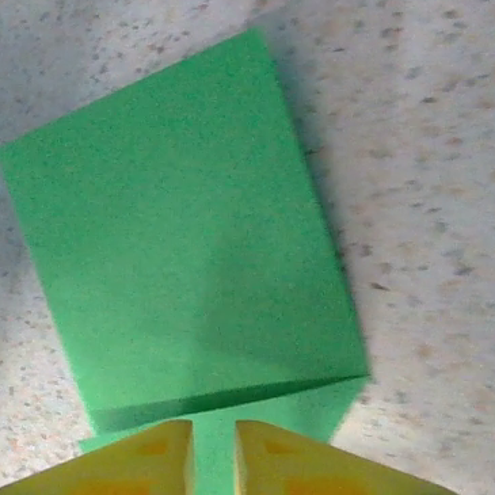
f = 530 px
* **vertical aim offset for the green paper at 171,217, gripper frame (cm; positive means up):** +1.1
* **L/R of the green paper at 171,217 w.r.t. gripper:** left
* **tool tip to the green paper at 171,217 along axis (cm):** 7.8
